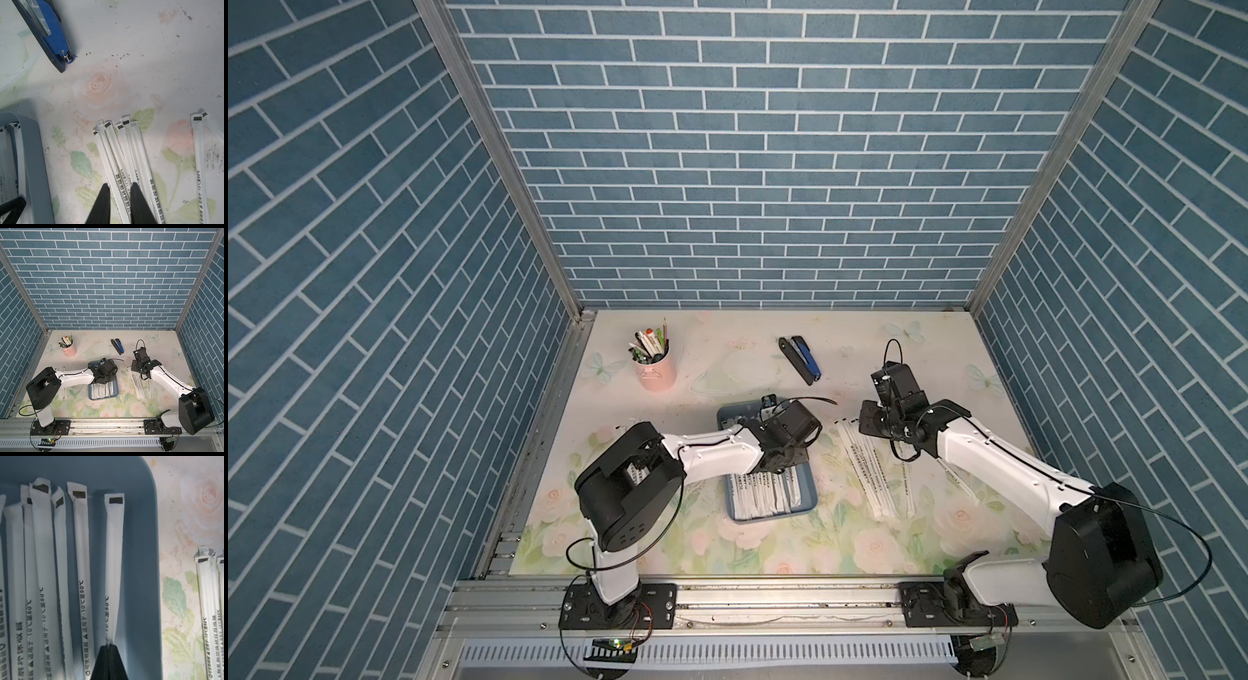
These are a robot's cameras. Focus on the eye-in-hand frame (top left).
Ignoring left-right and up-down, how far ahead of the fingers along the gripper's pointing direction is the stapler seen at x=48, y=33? 191 mm
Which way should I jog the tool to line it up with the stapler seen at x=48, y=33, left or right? left
